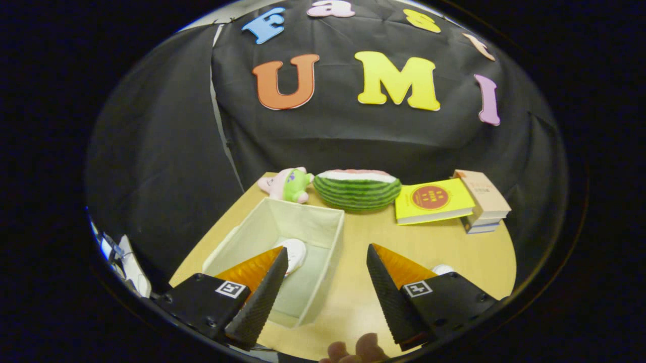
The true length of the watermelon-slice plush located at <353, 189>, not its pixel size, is 10.6 inches.
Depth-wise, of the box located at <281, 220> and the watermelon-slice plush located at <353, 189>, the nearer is the box.
